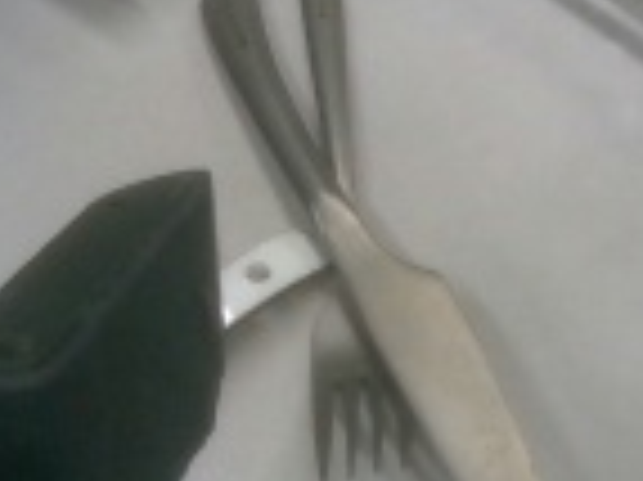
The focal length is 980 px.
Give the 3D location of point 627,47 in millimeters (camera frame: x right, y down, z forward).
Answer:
(90, -57, 275)

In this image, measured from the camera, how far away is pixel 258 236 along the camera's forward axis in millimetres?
259

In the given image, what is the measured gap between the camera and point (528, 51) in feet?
0.919

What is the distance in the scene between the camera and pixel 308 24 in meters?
0.297

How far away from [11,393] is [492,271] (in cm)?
18.3

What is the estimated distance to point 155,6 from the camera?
0.315 metres

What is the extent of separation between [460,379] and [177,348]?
4.93 inches

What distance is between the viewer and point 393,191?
0.853 ft

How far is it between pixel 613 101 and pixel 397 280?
8.8 centimetres

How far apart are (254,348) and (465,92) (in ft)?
0.311

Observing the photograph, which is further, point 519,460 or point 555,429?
point 555,429

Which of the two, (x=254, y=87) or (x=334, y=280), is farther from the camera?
(x=254, y=87)

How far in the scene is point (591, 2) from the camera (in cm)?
28.7

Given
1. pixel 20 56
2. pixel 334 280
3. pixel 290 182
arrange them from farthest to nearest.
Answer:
pixel 20 56 > pixel 290 182 > pixel 334 280

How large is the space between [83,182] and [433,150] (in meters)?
0.096

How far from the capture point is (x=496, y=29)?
0.287 metres

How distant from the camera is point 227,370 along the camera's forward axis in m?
0.239

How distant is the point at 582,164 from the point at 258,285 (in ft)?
0.299

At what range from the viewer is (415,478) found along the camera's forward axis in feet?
0.706

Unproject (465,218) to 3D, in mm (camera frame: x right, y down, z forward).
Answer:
(38, -6, 251)

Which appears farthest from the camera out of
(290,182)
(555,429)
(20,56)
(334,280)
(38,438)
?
(20,56)

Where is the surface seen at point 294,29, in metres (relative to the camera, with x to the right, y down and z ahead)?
(-0.007, -0.065, 0.300)

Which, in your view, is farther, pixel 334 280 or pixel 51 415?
pixel 334 280
